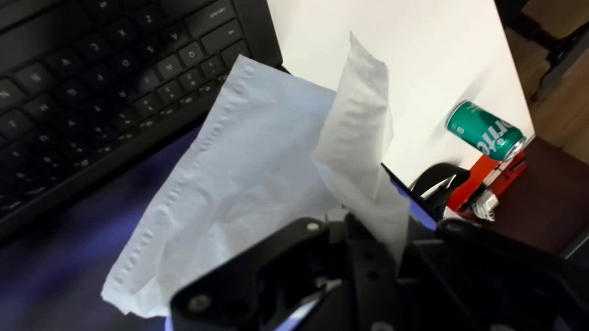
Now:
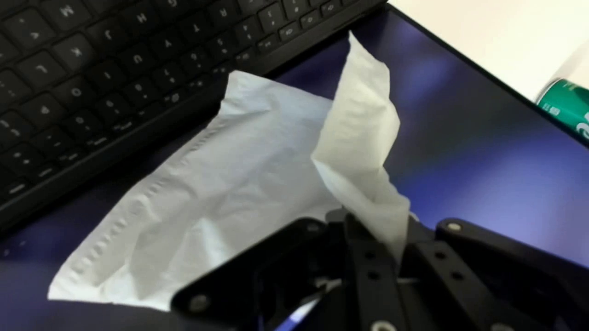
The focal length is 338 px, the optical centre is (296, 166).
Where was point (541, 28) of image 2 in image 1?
[439, 63]
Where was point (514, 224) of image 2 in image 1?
hidden
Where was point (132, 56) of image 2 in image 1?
[37, 135]
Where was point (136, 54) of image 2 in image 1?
[41, 134]
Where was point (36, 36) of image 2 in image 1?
out of view
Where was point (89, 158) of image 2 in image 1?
[6, 219]
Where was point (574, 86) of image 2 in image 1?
[476, 108]
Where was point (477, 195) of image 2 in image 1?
hidden
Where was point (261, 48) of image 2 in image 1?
[162, 114]
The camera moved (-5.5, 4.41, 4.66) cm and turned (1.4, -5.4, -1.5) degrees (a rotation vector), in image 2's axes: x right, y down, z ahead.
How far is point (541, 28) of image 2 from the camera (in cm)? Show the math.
In image 1: (439, 63)
Lens distortion: small
Corrected for the turn = (439, 63) rotated by (-1.4, 5.4, 1.5) degrees = (480, 72)
Shift in x = 480 - 541 = -61 px
Pixels from centre = 480 - 296 = 184 px
Depth = (focal length · move right - pixels from centre · move ahead) / shift = (338 · (-5.5) - 184 · 4.66) / (-61) = (-1859 - 857.44) / (-61) = -2716.44 / (-61) = 44.5 cm
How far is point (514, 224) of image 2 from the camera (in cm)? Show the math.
In image 1: hidden, so can't triangulate
Estimated depth ≈ 17.9 cm
